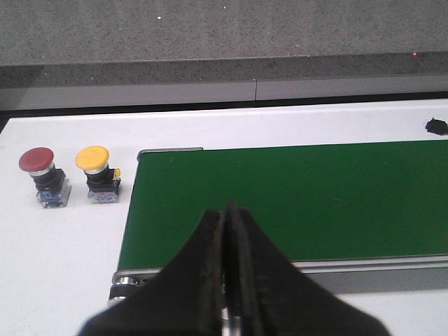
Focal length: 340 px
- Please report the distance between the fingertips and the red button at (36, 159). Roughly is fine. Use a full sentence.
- The red button at (36, 159) sits 0.36 metres from the gripper's fingertips.
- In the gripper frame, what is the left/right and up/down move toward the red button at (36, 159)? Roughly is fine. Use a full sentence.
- The sideways and vertical offset from the gripper's axis to the red button at (36, 159) is 0.21 metres to the left and 0.07 metres down.
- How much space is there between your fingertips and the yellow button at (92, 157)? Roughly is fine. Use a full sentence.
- Distance from the claw tips to the yellow button at (92, 157) is estimated at 0.33 metres.
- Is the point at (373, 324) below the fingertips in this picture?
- Yes.
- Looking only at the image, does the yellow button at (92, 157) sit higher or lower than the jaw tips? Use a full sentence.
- In the image, the yellow button at (92, 157) appears higher than the jaw tips.
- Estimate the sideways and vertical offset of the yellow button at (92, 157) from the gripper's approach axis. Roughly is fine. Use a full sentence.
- To line the gripper up with the yellow button at (92, 157) in its own frame, it should move 0.15 metres to the left and 0.07 metres down.
